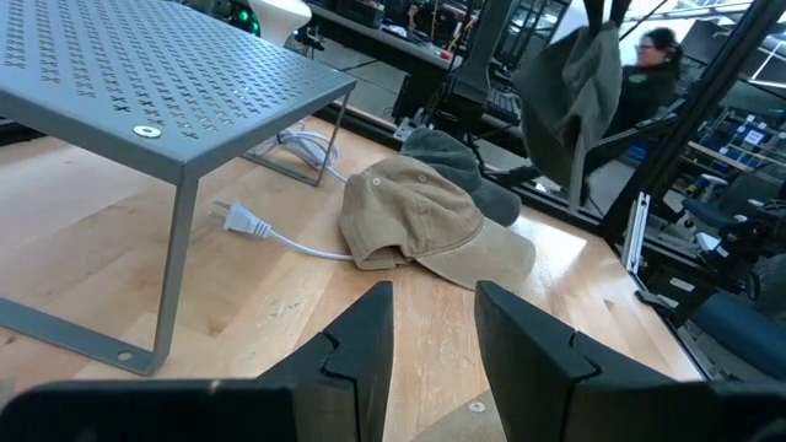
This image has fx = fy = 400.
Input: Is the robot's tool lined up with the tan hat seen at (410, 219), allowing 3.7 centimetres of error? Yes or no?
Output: no
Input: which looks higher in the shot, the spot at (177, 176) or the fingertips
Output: the spot at (177, 176)
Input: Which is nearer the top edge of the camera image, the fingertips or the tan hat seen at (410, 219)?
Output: the tan hat seen at (410, 219)
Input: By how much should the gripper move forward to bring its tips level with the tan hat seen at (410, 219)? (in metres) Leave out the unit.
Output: 0.263
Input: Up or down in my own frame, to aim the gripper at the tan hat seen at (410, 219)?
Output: down
